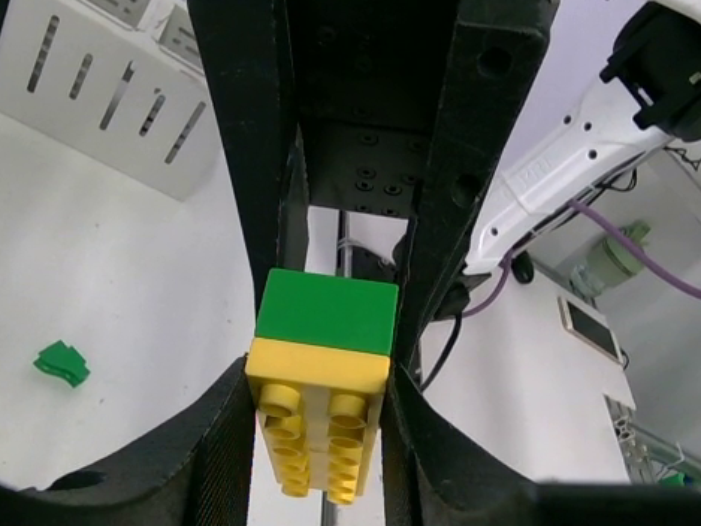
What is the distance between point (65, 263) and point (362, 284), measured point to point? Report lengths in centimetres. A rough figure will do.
39 cm
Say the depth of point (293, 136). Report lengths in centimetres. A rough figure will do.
16 cm
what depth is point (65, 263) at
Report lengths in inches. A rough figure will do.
18 in
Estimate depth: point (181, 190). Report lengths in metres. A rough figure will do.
0.57 m
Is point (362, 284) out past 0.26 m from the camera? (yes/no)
no
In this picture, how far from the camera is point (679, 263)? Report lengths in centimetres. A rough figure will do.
112 cm
